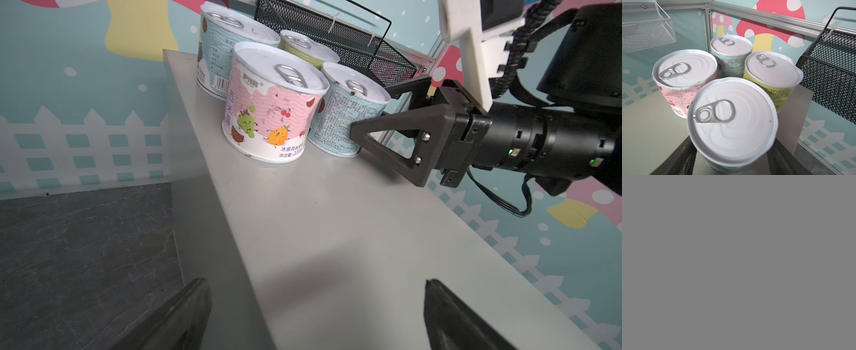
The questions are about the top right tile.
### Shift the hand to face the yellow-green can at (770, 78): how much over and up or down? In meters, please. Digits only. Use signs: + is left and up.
(-0.049, 0.039)

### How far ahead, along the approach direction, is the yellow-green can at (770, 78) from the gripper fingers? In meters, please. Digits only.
0.046

